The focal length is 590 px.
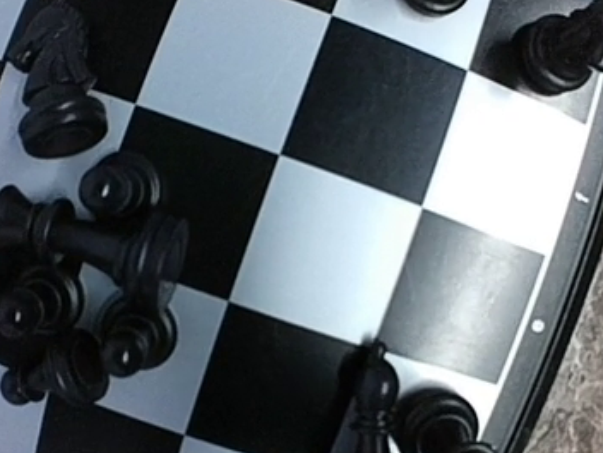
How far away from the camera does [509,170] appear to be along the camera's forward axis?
0.12 m

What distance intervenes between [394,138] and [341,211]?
0.062ft

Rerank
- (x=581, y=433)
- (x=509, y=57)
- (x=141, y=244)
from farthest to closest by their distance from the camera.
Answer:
(x=581, y=433), (x=509, y=57), (x=141, y=244)

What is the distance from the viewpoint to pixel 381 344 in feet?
0.39

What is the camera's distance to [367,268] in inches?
4.77

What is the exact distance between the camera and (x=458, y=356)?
0.407 ft

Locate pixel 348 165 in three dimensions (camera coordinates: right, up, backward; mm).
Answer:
(10, 12, -120)

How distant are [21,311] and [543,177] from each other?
0.11m

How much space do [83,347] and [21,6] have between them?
7.4 cm

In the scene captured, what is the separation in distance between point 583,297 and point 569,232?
0.02m

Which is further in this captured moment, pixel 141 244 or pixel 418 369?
pixel 418 369

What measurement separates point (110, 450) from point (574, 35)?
0.13 m

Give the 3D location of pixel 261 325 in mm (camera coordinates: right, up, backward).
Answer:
(-8, -20, -120)

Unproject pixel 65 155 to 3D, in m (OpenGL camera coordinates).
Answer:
(-0.047, 0.014, -0.112)

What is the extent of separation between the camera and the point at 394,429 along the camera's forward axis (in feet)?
0.40

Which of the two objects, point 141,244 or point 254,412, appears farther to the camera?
point 254,412

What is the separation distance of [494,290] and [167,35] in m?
0.09

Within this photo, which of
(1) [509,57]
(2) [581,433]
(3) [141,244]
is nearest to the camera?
(3) [141,244]

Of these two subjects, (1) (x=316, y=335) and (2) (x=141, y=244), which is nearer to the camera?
(2) (x=141, y=244)

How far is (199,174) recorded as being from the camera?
118 mm

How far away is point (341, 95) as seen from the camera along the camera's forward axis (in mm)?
119

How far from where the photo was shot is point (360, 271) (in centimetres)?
12.1

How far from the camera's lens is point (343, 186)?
0.12 m
